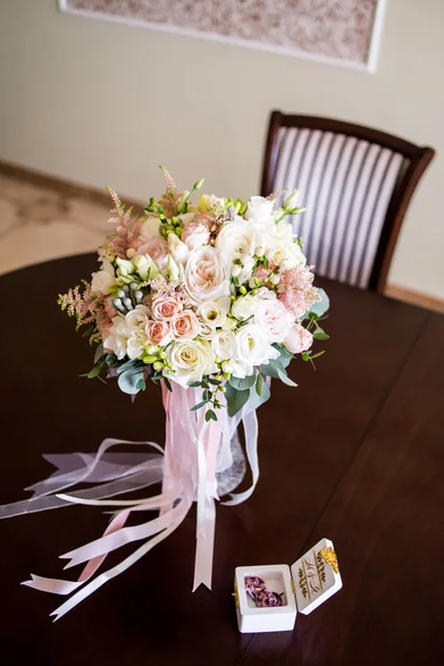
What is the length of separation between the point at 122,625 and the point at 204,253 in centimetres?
59

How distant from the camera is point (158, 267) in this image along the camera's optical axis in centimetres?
102

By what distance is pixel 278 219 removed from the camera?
1126mm

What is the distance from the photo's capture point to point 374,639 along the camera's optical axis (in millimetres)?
1069

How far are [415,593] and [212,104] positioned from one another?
104 inches

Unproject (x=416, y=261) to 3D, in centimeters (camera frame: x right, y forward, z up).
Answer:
(89, 313, 33)

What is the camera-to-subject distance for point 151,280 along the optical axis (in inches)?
38.9

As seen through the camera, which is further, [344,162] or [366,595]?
[344,162]

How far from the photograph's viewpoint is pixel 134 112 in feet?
11.6

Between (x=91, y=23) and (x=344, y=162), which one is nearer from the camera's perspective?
(x=344, y=162)

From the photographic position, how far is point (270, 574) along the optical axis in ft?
3.58

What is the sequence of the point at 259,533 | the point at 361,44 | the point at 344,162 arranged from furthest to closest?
the point at 361,44, the point at 344,162, the point at 259,533

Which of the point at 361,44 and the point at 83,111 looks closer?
the point at 361,44

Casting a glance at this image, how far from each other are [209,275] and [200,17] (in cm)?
246

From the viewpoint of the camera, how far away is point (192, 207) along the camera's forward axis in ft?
3.72

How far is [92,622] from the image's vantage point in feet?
3.50

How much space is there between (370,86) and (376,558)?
7.27 feet

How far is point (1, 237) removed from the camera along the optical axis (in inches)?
143

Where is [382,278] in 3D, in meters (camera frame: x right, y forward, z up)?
(0.46, 1.97, 0.16)

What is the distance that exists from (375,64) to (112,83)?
1408 mm

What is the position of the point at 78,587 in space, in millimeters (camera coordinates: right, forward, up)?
(-235, 1122, -418)

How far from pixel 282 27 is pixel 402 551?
2.38 meters

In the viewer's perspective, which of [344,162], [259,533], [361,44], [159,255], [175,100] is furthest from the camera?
[175,100]
